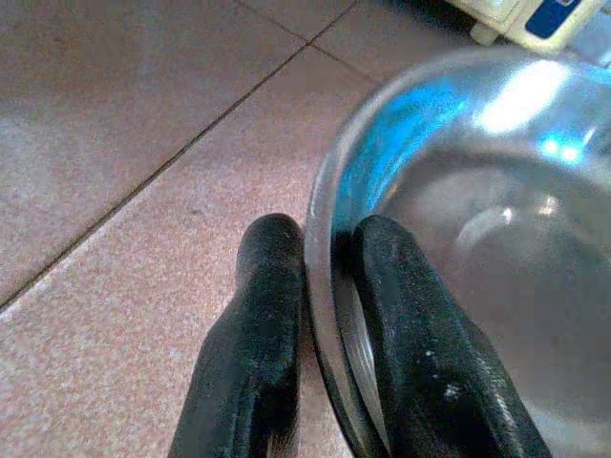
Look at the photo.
camera-to-point at (x=102, y=98) distance - 13.5 cm
the point at (x=44, y=197) depth from viewpoint - 10.8 cm
further back: the point at (x=545, y=121) or the point at (x=29, y=197) - the point at (x=545, y=121)
depth of the point at (x=405, y=281) - 7.0 cm
